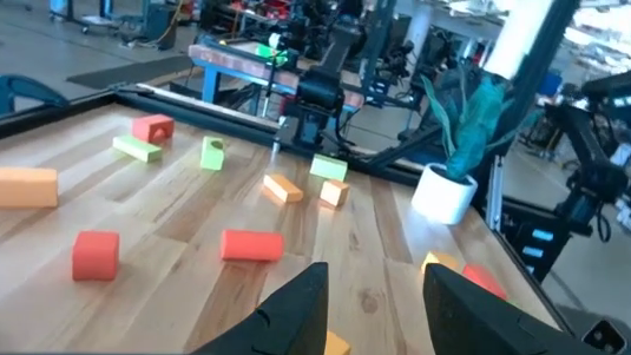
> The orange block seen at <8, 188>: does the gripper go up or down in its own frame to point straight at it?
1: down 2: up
1
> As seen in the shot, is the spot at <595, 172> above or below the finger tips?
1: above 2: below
1
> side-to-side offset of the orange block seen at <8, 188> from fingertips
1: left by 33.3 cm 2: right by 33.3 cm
1
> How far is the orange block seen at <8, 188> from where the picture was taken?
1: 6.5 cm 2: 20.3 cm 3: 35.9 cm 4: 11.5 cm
3
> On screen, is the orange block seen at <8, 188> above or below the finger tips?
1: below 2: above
2
